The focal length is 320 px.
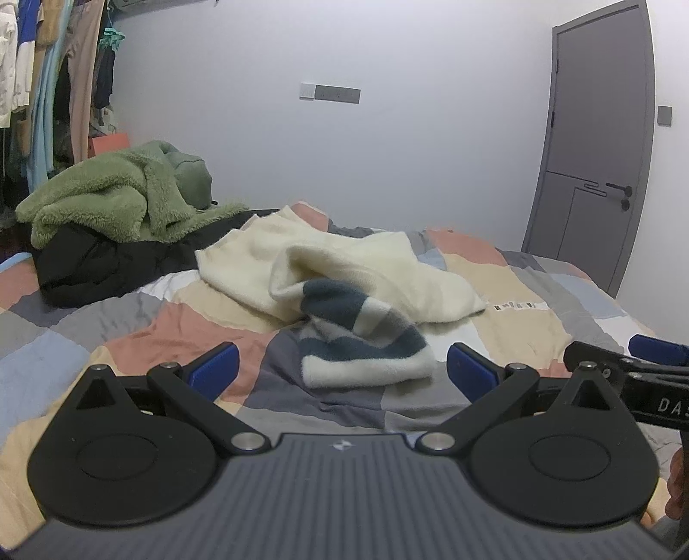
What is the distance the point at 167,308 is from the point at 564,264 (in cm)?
118.8

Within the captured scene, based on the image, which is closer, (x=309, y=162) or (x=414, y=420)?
(x=414, y=420)

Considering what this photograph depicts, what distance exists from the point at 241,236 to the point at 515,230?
1857mm

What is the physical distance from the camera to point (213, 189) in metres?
1.920

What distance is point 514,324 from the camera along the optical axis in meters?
0.574

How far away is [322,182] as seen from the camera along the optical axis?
1.892 metres

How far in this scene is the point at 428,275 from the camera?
1.854 ft

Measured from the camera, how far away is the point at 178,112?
1.725m

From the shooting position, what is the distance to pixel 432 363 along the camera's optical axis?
390 mm

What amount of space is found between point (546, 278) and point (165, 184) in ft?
3.462

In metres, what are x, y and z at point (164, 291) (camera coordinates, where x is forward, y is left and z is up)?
(0.518, 0.332, -0.032)

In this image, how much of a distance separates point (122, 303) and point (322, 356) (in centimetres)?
37.3

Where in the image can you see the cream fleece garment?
(345, 267)

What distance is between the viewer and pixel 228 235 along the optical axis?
679 millimetres

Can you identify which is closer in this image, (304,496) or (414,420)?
(304,496)

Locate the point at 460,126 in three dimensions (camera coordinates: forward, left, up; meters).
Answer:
(1.717, -0.692, 0.891)

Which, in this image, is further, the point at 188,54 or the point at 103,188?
the point at 188,54

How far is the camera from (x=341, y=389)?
38.1 cm
